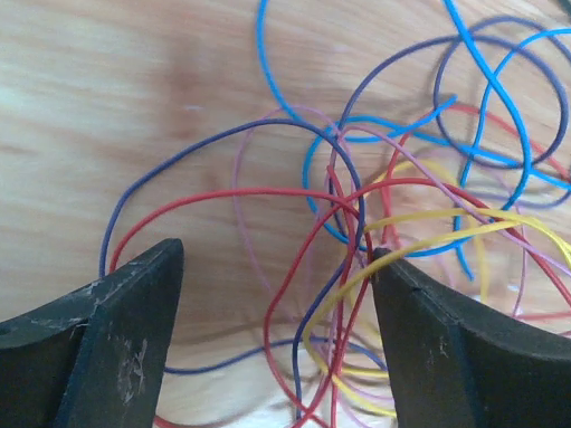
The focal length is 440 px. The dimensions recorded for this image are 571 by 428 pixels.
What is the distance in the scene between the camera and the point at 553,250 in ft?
0.622

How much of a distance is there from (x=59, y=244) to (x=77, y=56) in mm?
64

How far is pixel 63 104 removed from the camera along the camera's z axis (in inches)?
5.63

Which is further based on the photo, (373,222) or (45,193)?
(373,222)

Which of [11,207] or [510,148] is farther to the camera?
[510,148]

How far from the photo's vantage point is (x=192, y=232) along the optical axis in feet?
0.504

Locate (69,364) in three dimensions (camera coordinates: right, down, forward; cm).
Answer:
(-3.6, 2.5, 7.2)

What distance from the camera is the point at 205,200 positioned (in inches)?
6.08

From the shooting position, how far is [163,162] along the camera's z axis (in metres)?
0.151

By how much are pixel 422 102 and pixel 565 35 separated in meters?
0.079

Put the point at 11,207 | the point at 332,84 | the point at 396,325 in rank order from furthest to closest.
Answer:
the point at 332,84 > the point at 11,207 > the point at 396,325

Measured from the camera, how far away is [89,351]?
0.079 meters

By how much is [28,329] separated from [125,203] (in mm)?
76

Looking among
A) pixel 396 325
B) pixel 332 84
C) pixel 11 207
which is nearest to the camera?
pixel 396 325

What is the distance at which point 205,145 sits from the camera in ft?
0.506

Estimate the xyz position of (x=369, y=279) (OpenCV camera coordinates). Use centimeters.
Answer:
(3.1, 2.4, 16.2)

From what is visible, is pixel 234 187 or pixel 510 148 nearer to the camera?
pixel 234 187

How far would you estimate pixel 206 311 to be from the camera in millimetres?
155

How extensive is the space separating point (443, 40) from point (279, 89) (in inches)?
2.86

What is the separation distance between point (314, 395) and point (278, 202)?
0.239ft

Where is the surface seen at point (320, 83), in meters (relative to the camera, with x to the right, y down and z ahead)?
(0.013, -0.050, 0.164)

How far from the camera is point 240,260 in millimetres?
158

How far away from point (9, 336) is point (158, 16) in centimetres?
12.0
